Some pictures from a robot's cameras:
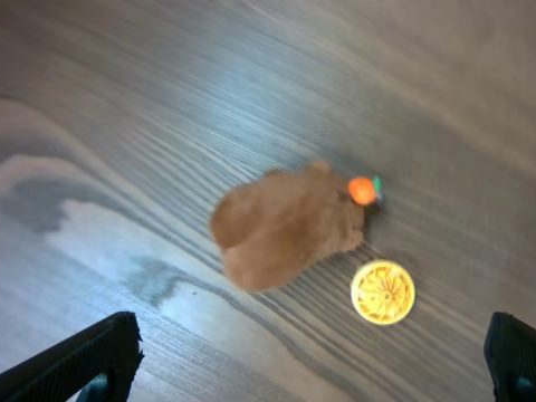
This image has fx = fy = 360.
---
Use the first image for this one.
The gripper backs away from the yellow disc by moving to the left.
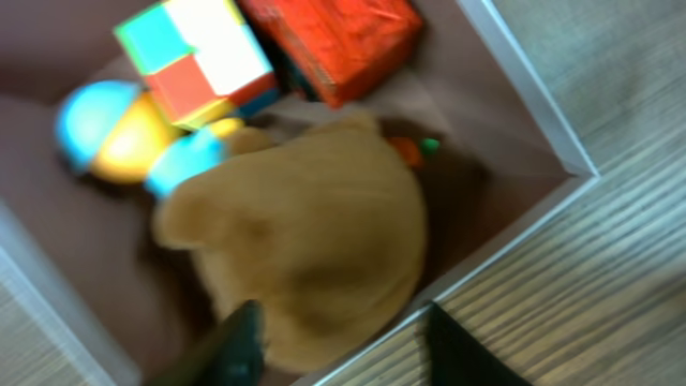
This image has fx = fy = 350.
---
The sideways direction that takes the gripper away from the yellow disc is right.
